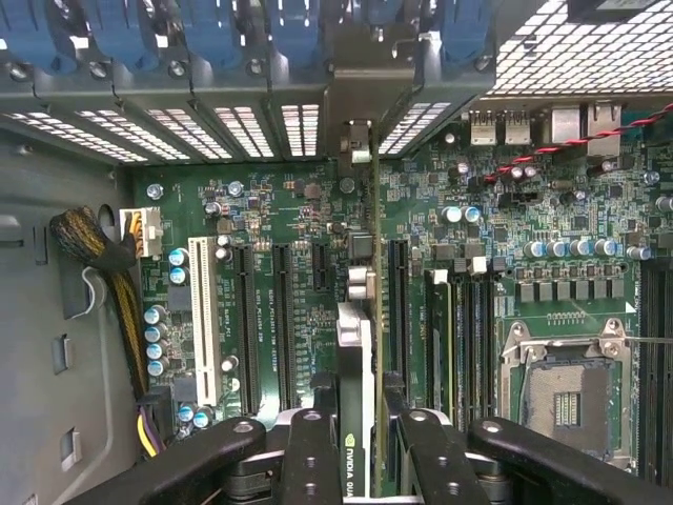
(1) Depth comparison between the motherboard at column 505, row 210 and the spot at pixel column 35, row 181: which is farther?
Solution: The motherboard at column 505, row 210
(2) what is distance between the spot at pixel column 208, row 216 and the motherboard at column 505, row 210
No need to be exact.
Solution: 16 centimetres
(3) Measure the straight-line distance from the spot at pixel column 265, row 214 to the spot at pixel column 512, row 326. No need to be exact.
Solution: 15 centimetres
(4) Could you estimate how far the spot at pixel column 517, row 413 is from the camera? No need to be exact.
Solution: 23 centimetres
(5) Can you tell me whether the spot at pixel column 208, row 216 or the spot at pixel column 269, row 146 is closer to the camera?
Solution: The spot at pixel column 269, row 146
